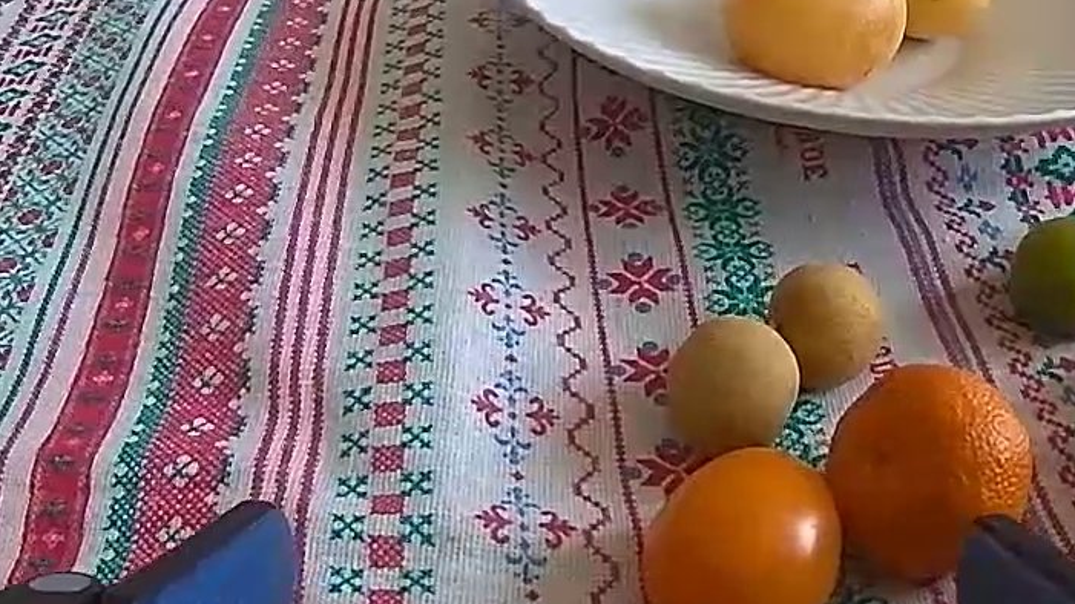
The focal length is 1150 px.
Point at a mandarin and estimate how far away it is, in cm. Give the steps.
Location: (931, 492)
Endpoints: (846, 532), (1005, 401)
Size in pixels = sqrt((1005 - 846)**2 + (532 - 401)**2) = 206 px
Actual size ~ 3.6 cm
Depth = focal length * actual size / size in pixels = 1150 * 3.6 / 206 = 20.1 cm
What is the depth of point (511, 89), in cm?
31.2
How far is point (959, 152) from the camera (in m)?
0.286
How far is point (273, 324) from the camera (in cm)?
24.1
